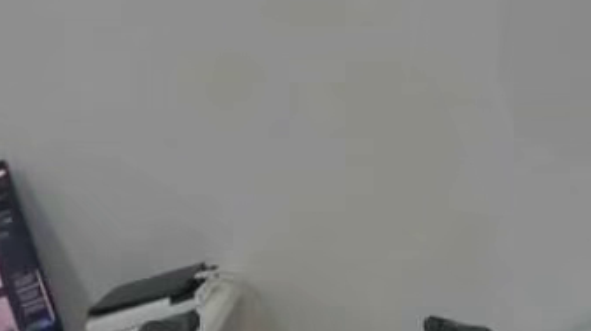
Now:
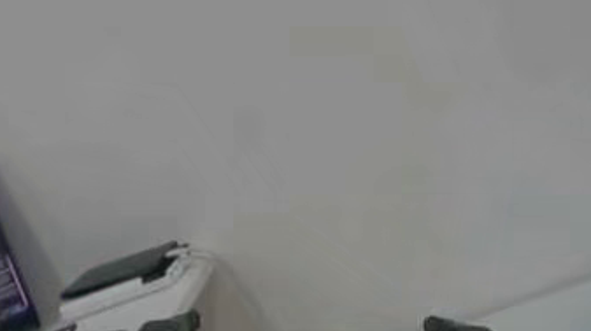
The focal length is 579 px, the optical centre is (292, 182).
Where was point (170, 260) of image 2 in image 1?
[199, 282]
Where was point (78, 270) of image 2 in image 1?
[106, 288]
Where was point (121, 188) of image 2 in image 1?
[153, 207]
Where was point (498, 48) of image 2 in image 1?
[537, 82]
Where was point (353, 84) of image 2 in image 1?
[388, 113]
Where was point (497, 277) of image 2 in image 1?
[528, 313]
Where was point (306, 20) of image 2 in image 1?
[343, 48]
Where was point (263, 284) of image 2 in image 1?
[290, 309]
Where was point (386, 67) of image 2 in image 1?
[422, 97]
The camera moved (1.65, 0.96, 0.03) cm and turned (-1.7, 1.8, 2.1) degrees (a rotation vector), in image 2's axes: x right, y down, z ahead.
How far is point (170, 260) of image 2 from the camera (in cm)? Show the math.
Same point in image 1: (199, 282)
Lens distortion: small
Corrected for the turn = (199, 282) rotated by (1.7, -1.8, -2.1) degrees = (184, 269)
Shift in x = 184 - 170 = 14 px
Pixels from centre = 184 - 292 = -108 px
Depth = (focal length * move right - pixels from centre * move ahead) / shift = (579 * 1.65 - (-108) * 0.03) / 14 = (955.35 - (-3.24)) / 14 = 958.59 / 14 = 68.5 cm
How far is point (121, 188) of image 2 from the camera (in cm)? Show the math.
Same point in image 1: (153, 207)
Lens distortion: small
Corrected for the turn = (153, 207) rotated by (1.7, -1.8, -2.1) degrees = (134, 195)
Shift in x = 134 - 121 = 13 px
Pixels from centre = 134 - 292 = -158 px
Depth = (focal length * move right - pixels from centre * move ahead) / shift = (579 * 1.65 - (-158) * 0.03) / 13 = (955.35 - (-4.74)) / 13 = 960.09 / 13 = 73.9 cm
